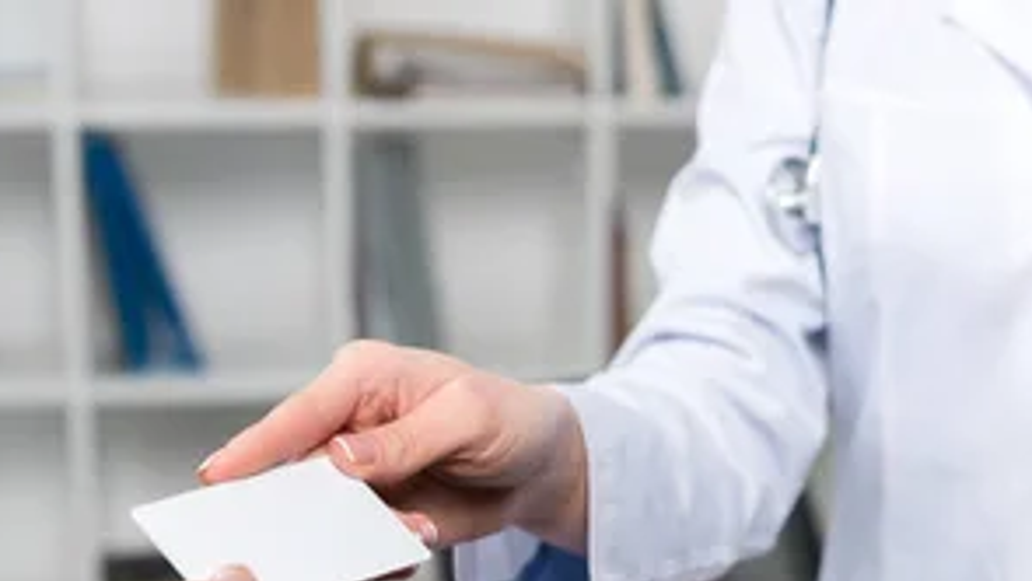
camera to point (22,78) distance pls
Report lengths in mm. 4786 millimeters, roughly.
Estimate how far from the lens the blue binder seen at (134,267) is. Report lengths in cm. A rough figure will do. Somewhere near 479 centimeters.
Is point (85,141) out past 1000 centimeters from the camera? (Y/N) N
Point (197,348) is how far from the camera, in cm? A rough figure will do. Close to 487 centimeters.
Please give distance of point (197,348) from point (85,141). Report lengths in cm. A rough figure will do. approx 31 centimeters
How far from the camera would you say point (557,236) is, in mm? It's about 5039 millimeters away.
